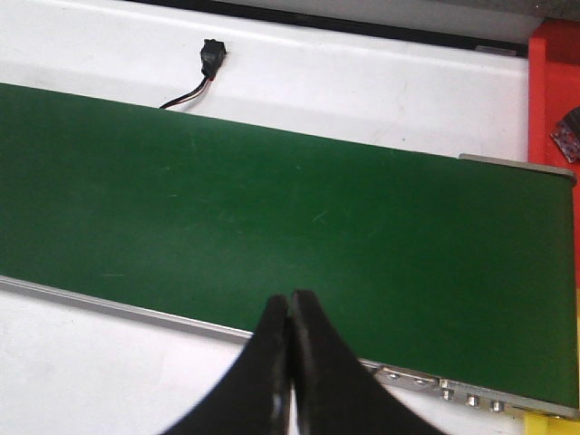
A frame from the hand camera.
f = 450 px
Give the straight-line distance between the small black connector @ (212, 53) and the tool tip. [centimetres] Answer: Around 38.0 cm
